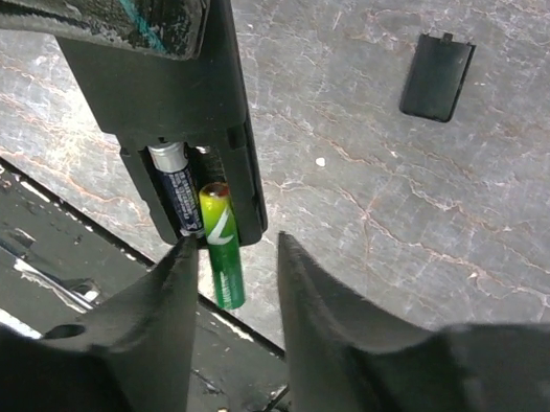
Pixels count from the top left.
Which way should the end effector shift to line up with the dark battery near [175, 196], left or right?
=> left
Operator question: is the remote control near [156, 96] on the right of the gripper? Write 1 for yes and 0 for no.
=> 0
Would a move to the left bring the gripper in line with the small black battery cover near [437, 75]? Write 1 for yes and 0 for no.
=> 0
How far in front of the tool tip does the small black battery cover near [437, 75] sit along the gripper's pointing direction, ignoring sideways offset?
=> 18.6 cm
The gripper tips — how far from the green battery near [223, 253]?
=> 0.8 cm
